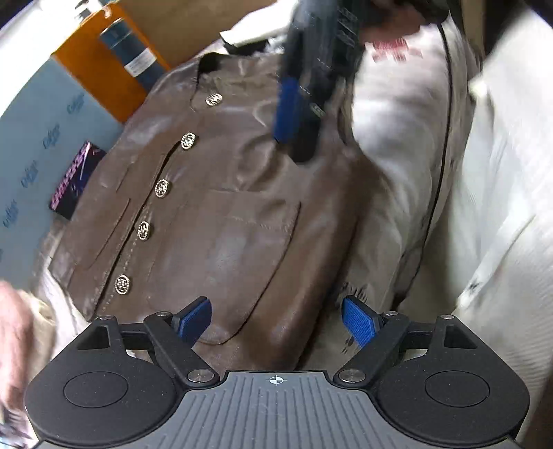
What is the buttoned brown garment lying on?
The brown garment is lying on pale, rumpled fabric.
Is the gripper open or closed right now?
It is open.
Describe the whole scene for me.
A brown garment with a row of metal buttons lies spread over pale, rumpled fabric. Black gripper fingers reach in from the bottom of the view, and a blurry dark object with blue parts is at the top right near someone's hand. Around the upper left are an orange item, a small dark packet and some patterned cloth.
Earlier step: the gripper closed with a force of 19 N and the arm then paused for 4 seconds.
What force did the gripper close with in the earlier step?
The gripper closed with a force of 19 N.
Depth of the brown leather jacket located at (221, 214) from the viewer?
about 22 centimeters
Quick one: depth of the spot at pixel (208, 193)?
about 24 centimeters
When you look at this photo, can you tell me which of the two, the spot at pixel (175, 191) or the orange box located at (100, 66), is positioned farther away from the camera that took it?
the orange box located at (100, 66)
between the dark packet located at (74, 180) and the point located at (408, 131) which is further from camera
the dark packet
